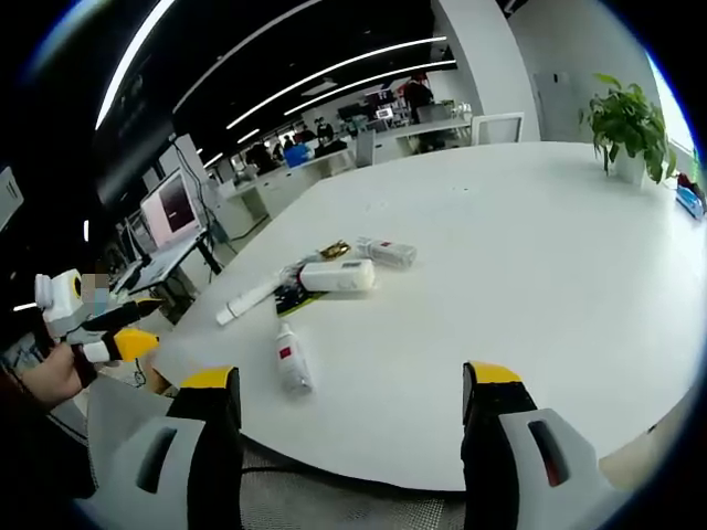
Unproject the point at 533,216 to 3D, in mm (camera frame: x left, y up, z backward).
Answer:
(-350, 94, -340)

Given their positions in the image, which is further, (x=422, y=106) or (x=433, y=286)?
(x=422, y=106)

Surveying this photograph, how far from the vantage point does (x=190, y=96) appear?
2394 millimetres

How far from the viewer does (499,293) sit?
0.827ft

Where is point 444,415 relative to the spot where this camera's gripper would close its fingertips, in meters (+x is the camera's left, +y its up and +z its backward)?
(-0.075, -0.081, -0.041)

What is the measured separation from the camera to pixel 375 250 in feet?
1.283

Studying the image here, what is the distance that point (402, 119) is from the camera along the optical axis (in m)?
4.257

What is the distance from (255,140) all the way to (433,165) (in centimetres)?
575.8

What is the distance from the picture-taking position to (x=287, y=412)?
224 millimetres

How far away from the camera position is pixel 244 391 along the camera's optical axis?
0.266m

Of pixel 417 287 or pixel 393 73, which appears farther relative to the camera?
pixel 393 73

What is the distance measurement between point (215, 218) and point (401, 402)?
4.187 m

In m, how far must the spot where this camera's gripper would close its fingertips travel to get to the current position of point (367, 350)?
0.144

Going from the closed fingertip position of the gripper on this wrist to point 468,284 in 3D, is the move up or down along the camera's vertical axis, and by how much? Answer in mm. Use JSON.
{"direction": "up", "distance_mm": 31}

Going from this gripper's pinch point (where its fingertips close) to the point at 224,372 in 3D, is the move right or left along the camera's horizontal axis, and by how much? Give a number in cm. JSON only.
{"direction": "left", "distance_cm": 7.1}

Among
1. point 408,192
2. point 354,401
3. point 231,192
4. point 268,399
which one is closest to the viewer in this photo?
point 354,401

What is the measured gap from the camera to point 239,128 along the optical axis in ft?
15.045

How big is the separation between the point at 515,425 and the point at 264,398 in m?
0.283

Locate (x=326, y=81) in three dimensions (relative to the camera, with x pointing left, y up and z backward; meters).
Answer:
(0.634, 5.035, -4.882)

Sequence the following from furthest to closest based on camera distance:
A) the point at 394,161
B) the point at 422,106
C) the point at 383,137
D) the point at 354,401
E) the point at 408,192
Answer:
the point at 422,106 → the point at 383,137 → the point at 394,161 → the point at 408,192 → the point at 354,401

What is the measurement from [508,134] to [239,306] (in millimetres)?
1458

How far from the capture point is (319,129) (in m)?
5.284

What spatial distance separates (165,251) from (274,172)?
2.989 metres

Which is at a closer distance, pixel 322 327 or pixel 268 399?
pixel 268 399

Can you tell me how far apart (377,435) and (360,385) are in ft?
0.203

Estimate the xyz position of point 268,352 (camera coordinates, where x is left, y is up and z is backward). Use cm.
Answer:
(12.0, -12.9, -31.6)

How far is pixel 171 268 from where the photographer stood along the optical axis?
52.1 cm
